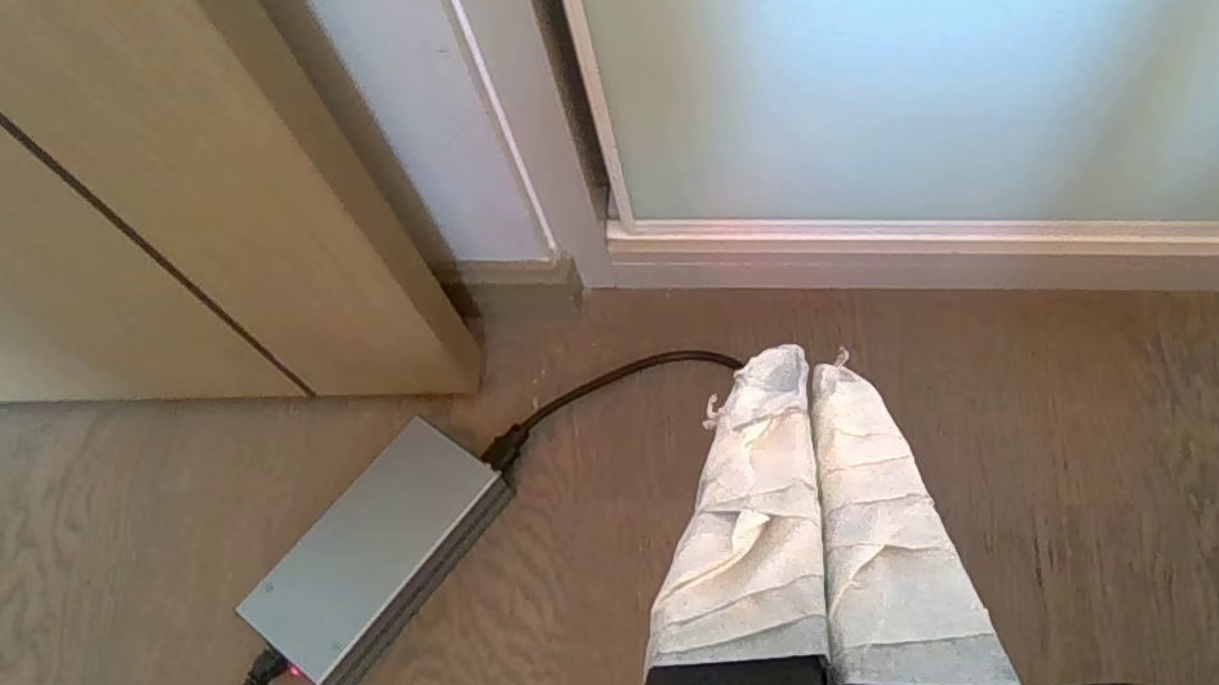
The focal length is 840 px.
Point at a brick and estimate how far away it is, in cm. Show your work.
Pixel: (379, 551)
Opposite edges: (284, 659), (472, 453)
Size in the image = √((472 − 284)² + (659 − 453)²) = 279 px
Actual size ≈ 22.0 cm
Distance from the camera = focal length × actual size ÷ size in the image = 840 × 22.0 ÷ 279 = 66.2 cm
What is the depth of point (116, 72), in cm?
43.6
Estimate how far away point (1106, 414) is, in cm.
78.2
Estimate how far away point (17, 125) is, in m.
0.471
